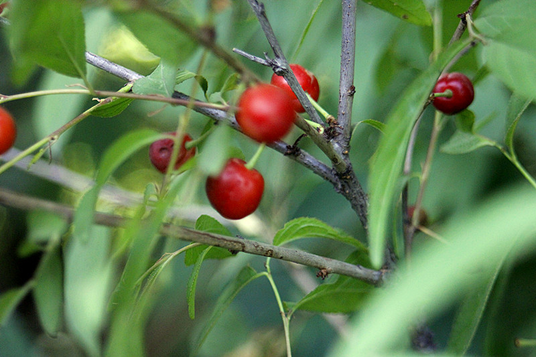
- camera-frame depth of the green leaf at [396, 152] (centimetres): 13.5
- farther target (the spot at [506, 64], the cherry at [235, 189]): cherry at [235, 189]
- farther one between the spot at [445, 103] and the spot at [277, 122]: spot at [445, 103]
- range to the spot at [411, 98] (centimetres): 13.8
